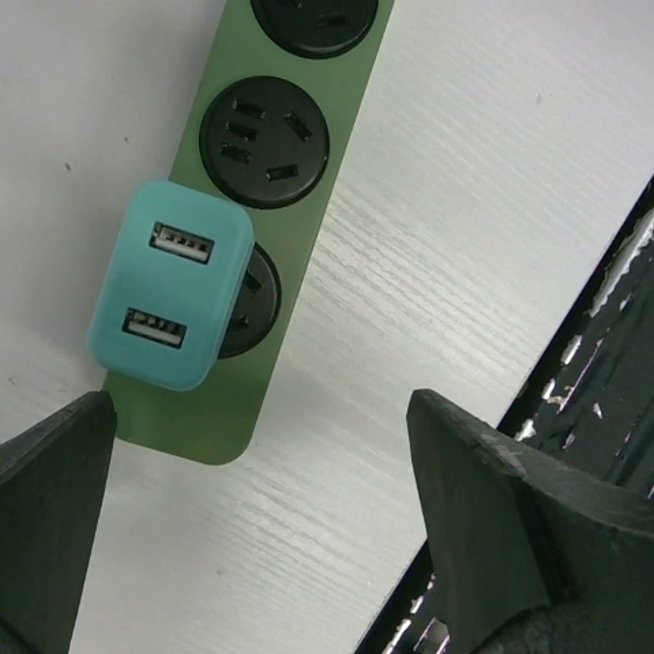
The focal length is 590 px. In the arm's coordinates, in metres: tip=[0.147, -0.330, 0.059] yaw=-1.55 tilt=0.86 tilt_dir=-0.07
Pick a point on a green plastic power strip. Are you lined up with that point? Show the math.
Green plastic power strip: at (196, 425)
Going straight down, the gripper lands at: (253, 391)
Error right in the image ≈ -0.016 m
Error up in the image ≈ -0.009 m
Image right, in the arm's axes = (cos(yaw), sin(yaw)) = (cos(-1.55), sin(-1.55)) = (0.021, -1.000)
Image up, in the arm's axes = (-sin(yaw), cos(yaw)) = (1.000, 0.021)
Move = error right × image right + error up × image up = -0.016 × (0.021, -1.000) + (-0.009) × (1.000, 0.021) = (-0.009, 0.016) m
Goal = tip + move = (0.147, -0.330) + (-0.009, 0.016) = (0.138, -0.314) m
Length of the move = √((-0.009)² + 0.016²) = 0.018 m
Lined up (within 0.02 m)? 0.018 < 0.02, so yes
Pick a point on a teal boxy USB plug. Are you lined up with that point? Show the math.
Teal boxy USB plug: at (184, 244)
Going straight down, the gripper lands at: (253, 391)
Error right in the image ≈ -0.018 m
Error up in the image ≈ 0.037 m
Image right, in the arm's axes = (cos(yaw), sin(yaw)) = (cos(-1.55), sin(-1.55)) = (0.021, -1.000)
Image up, in the arm's axes = (-sin(yaw), cos(yaw)) = (1.000, 0.021)
Move = error right × image right + error up × image up = -0.018 × (0.021, -1.000) + 0.037 × (1.000, 0.021) = (0.037, 0.019) m
Goal = tip + move = (0.147, -0.330) + (0.037, 0.019) = (0.184, -0.311) m
Length of the move = √(0.037² + 0.019²) = 0.042 m
Lined up (within 0.02 m)? 0.042 ≥ 0.02, so no
